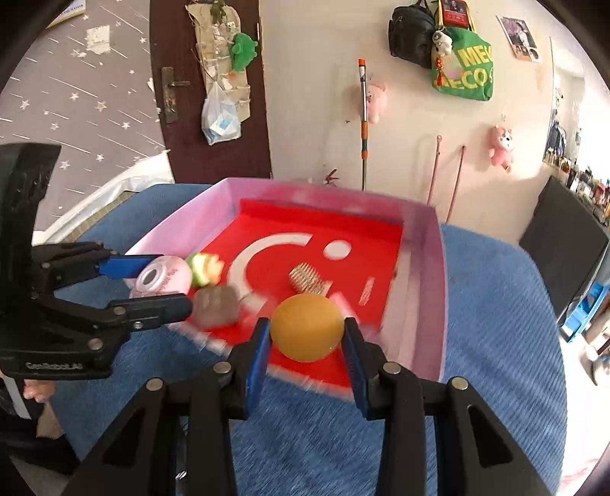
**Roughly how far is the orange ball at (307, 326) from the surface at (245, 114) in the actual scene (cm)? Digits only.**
136.0

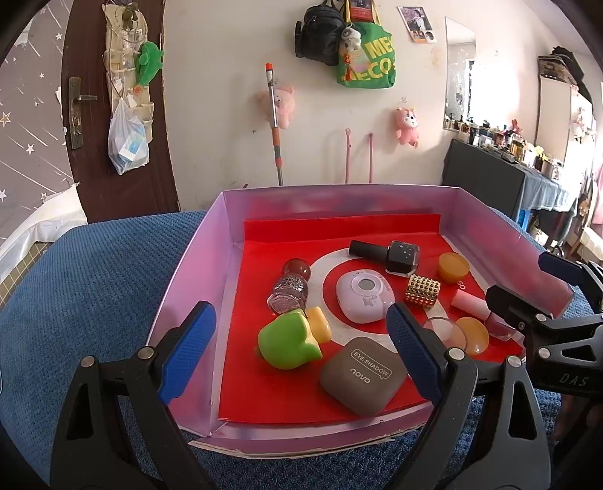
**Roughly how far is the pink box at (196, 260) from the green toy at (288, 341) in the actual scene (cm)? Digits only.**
8.8

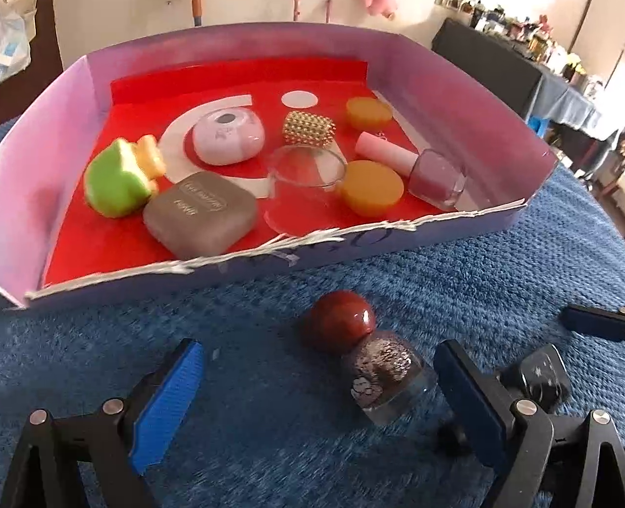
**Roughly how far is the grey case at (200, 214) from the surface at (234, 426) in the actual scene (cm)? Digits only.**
9.1

